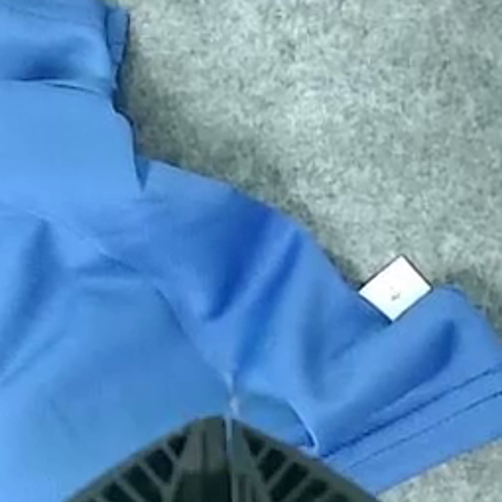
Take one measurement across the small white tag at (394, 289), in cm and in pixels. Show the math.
True span ≈ 1.6 cm
Endpoints: (376, 308), (416, 268)
Apparent span = √((416 − 376)² + (308 − 268)²) = 57 px
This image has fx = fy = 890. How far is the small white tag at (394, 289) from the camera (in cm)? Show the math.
Depth = focal length × true span / apparent span = 890 × 1.6 / 57 = 25.0 cm
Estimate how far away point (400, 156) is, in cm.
25.5
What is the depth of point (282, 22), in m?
0.256
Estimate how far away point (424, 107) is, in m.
0.254
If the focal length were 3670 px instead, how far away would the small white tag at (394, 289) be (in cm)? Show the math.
Depth = focal length × true span / apparent span = 3670 × 1.6 / 57 = 103.0 cm
